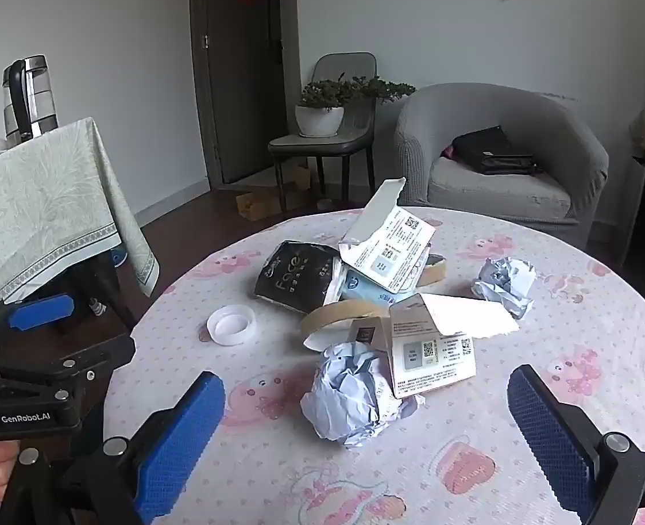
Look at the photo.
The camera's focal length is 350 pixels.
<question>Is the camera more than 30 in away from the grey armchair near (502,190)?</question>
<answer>yep</answer>
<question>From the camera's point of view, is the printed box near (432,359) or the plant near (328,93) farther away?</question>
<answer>plant</answer>
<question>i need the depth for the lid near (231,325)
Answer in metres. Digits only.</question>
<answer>0.28</answer>
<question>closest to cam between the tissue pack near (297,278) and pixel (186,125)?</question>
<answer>tissue pack near (297,278)</answer>
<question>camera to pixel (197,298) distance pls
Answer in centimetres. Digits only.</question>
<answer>33</answer>
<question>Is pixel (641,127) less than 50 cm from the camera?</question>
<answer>nope</answer>
